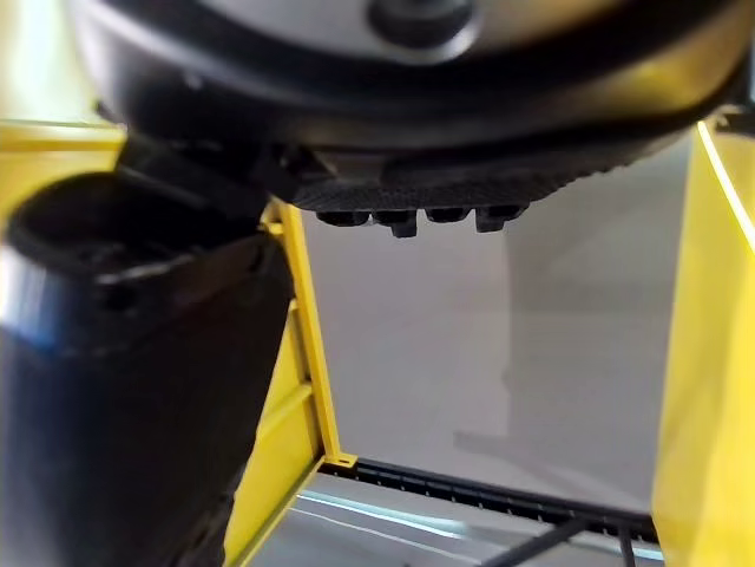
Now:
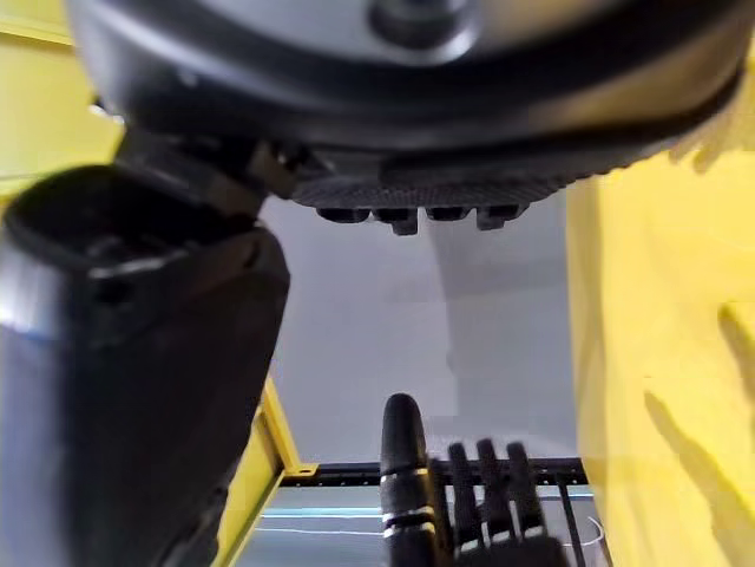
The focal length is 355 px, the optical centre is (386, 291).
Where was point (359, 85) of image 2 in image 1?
on the gripper
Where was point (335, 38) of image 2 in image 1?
moved
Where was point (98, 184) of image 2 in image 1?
on the gripper
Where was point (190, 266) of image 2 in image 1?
on the gripper
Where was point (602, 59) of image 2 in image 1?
on the gripper
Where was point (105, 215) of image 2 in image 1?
on the gripper
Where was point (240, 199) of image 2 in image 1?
on the gripper
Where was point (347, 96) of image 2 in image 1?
on the gripper
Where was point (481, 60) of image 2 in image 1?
on the gripper
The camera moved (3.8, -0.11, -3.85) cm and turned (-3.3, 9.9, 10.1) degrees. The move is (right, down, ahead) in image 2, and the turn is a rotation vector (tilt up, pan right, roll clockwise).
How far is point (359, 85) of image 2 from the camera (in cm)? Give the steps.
Match in image 1: it moves with the camera, so can't triangulate
Estimated depth ≈ 4.6 cm
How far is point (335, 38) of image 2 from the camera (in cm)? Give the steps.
Match in image 1: it moved, so can't triangulate
Estimated depth ≈ 4.3 cm
